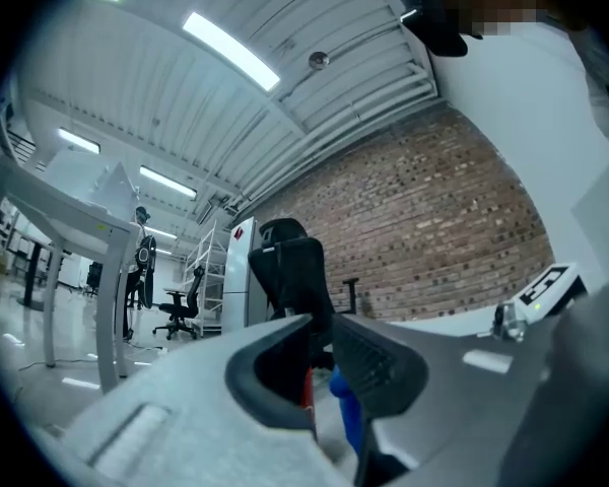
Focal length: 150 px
Relative to the camera, the spot at pixel (269, 151) sits at a depth of 2.26 m.
The spot at pixel (245, 316) has a depth from the camera of 1.27 m.
The z-distance from the camera to the spot at pixel (249, 292) is 1.36 m.
Comparing the spot at pixel (217, 211) with the spot at pixel (281, 214), the nearer to the camera is the spot at pixel (281, 214).
Measured from the camera, the spot at pixel (414, 159) is 1.15 m away.
In this image, the depth of the spot at pixel (180, 172) is roughly 2.38 m.
The direct distance between the spot at pixel (245, 316) and the spot at pixel (281, 214) works out to 1.50 m.
